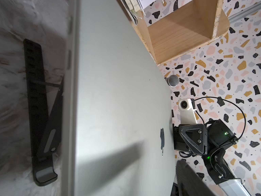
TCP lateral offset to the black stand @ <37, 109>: Left: 20.7 centimeters.
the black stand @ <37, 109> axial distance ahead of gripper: 13.3 centimeters.
